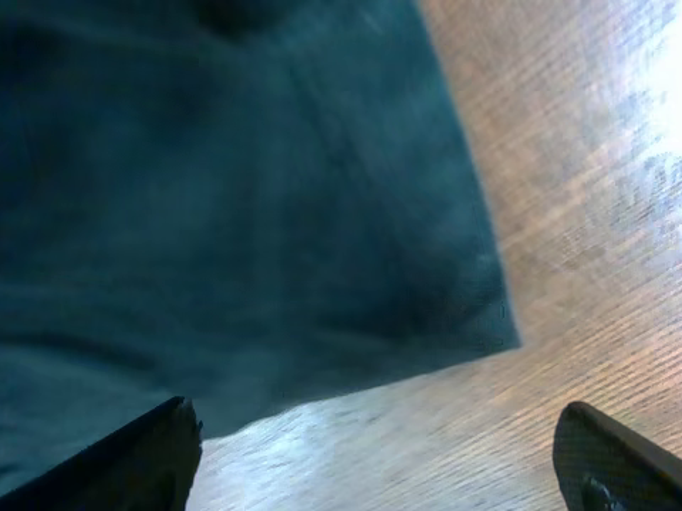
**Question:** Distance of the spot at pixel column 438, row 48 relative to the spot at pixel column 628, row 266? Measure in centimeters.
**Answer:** about 6.3 centimetres

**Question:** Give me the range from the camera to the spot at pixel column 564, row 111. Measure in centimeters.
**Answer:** about 8.5 centimetres

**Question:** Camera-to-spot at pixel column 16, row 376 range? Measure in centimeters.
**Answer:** about 14.8 centimetres

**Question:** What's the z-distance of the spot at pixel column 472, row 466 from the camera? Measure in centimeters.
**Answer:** about 13.8 centimetres

